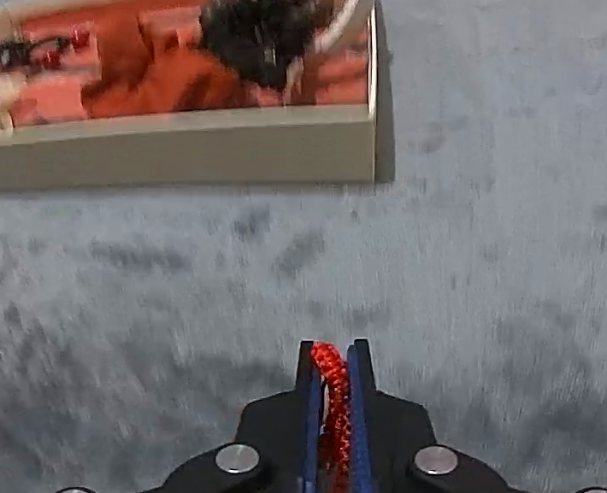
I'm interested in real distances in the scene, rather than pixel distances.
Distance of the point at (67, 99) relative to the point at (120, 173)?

~12.4 cm.

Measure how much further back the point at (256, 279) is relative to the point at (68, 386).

~2.6 cm.

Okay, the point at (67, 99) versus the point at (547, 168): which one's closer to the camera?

The point at (547, 168).

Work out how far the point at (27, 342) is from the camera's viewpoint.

~16.8 cm.

